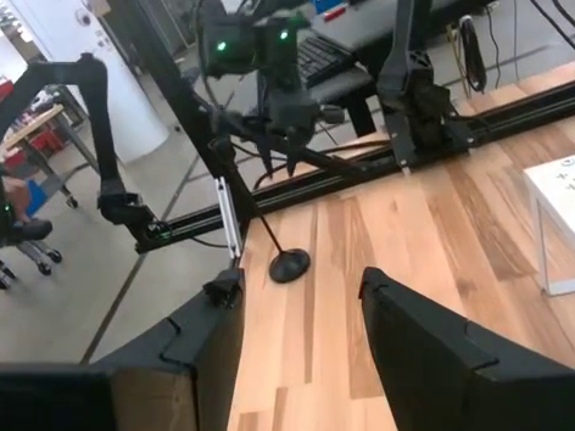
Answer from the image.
(1) What distance separates the spot at (232, 369) from the camera?
Options: 0.19m | 0.89m | 0.09m | 0.41m
Solution: 0.09m
(2) distance from camera to the spot at (230, 44)?
Options: 1.03m | 0.49m | 2.15m | 0.23m
Solution: 0.49m
(3) How much is the distance from the spot at (144, 20) to the spot at (479, 287)?
Options: 0.60m | 1.58m | 0.97m | 2.56m
Solution: 0.60m
(4) What's the distance from my viewpoint to the spot at (479, 287)?
Options: 0.46m | 0.24m | 0.13m
Solution: 0.46m
(5) What's the depth of the spot at (157, 360) in this frame?
Options: 0.12m | 0.06m | 0.04m | 0.08m
Solution: 0.06m
